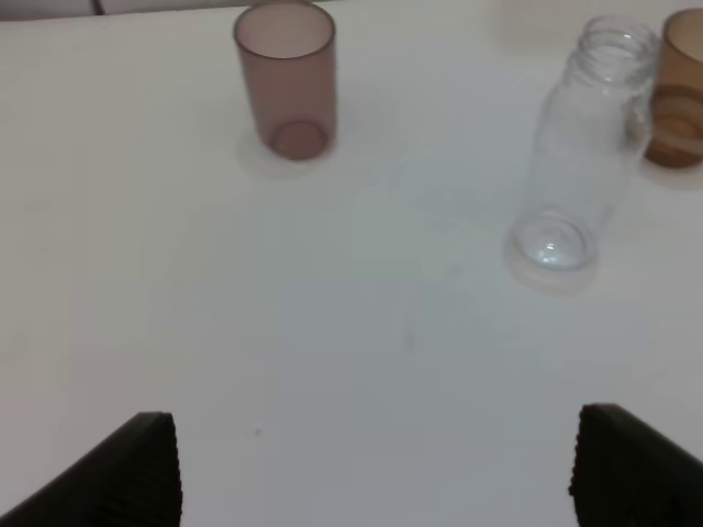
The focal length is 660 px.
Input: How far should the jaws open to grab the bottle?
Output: 6.1 cm
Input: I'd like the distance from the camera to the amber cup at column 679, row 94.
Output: 47.3 cm
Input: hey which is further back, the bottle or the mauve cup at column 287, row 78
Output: The mauve cup
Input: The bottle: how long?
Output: 17.0 cm
